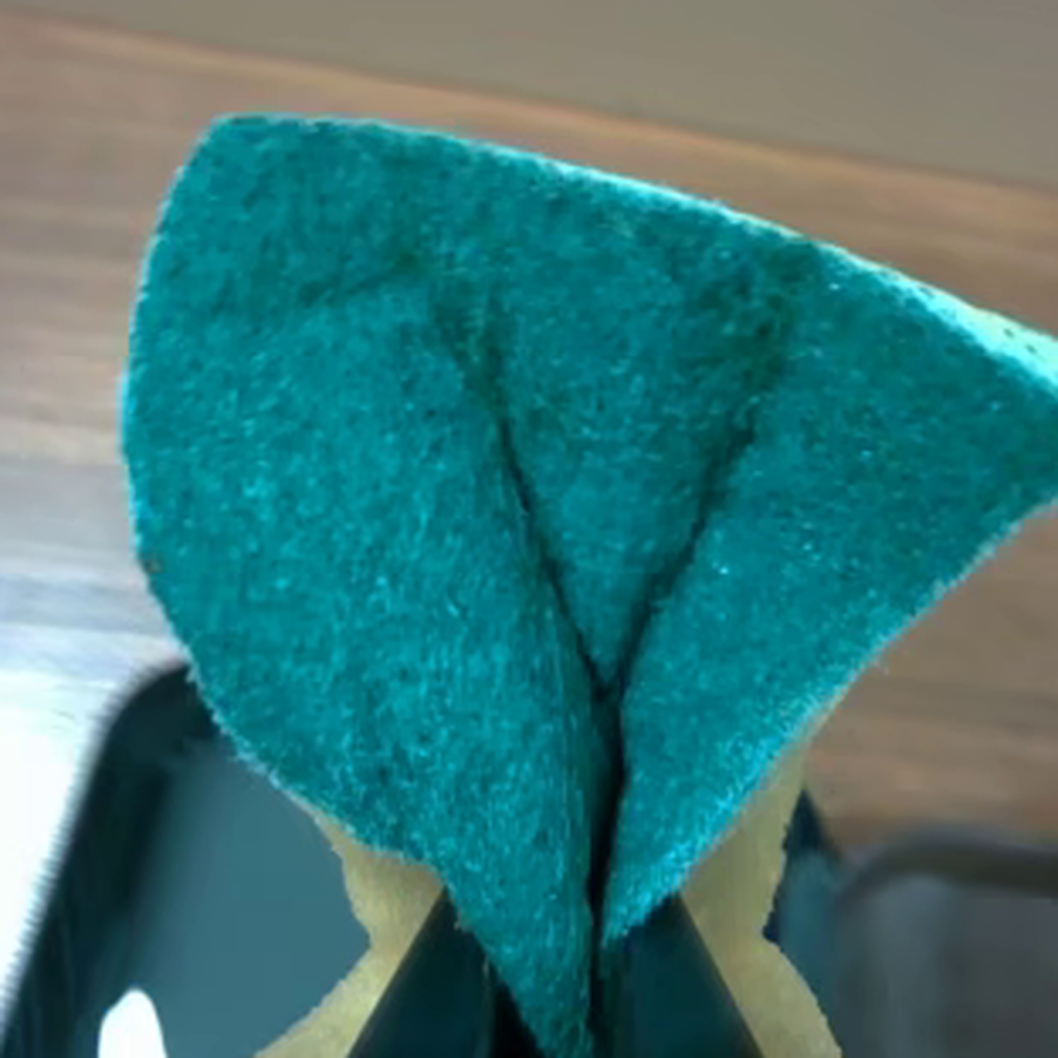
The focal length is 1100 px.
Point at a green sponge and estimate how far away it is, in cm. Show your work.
Location: (581, 452)
Edges: (275, 774), (726, 210)
Apparent size = √((726 - 275)² + (774 - 210)²) = 722 px
Real size ≈ 5.2 cm
Distance from the camera = focal length × real size / apparent size = 1100 × 5.2 / 722 = 7.9 cm
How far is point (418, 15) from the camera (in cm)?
42.9
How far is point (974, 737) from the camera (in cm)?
33.7
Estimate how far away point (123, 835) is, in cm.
29.4
